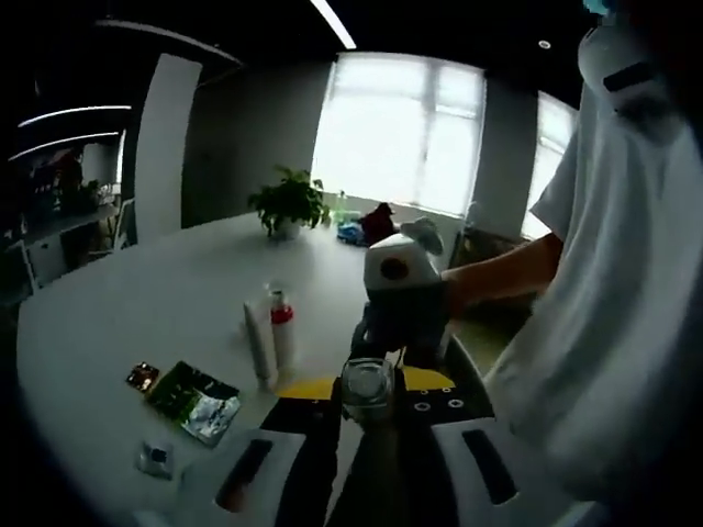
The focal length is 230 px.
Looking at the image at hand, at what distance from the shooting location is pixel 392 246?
8.59 inches

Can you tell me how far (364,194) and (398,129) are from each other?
842 mm

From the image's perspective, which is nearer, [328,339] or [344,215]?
[328,339]

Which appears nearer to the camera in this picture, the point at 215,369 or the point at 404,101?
the point at 215,369

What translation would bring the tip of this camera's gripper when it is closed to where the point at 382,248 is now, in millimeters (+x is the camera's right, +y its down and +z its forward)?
(28, -64, 97)

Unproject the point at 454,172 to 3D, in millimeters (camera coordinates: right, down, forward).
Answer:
(1033, -949, 2167)

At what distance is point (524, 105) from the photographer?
5.261ft

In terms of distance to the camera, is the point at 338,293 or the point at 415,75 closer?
the point at 338,293

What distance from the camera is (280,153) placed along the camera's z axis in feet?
8.180

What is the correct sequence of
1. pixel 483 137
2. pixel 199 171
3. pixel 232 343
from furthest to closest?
pixel 199 171, pixel 483 137, pixel 232 343

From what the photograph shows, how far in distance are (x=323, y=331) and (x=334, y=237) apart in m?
0.795

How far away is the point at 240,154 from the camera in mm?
2582

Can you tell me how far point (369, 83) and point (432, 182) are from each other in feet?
4.492

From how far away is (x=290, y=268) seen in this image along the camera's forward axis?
0.803 m

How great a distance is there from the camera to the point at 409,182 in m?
2.335

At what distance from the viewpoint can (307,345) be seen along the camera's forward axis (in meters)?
0.457

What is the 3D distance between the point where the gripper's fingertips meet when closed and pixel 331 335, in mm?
398

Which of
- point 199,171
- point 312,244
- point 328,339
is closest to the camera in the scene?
point 328,339

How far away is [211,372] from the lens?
1.073 ft

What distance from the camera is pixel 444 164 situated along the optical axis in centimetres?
217.0

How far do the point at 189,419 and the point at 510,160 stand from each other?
2.824 meters

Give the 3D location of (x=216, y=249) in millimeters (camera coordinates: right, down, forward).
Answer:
(-588, -56, 856)

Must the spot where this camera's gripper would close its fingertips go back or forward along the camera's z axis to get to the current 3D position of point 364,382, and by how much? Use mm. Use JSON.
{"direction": "back", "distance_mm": 18}

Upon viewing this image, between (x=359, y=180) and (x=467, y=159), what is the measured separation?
121.0 cm

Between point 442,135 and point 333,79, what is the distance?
145.3 cm

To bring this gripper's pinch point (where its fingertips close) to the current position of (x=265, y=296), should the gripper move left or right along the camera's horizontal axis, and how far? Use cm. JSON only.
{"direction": "left", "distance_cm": 12.2}

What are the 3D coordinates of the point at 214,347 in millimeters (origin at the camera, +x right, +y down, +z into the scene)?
(-287, 172, 386)
